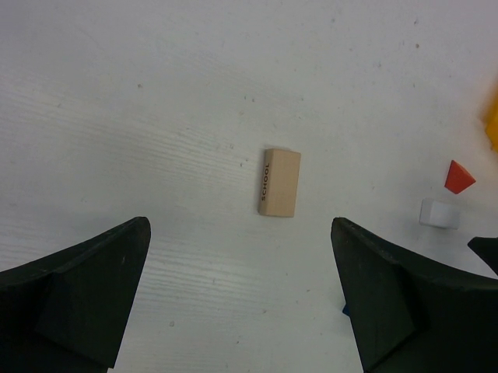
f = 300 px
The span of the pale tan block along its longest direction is 2.3 in.
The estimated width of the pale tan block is 1.3 in.
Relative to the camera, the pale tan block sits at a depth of 10.5 in.
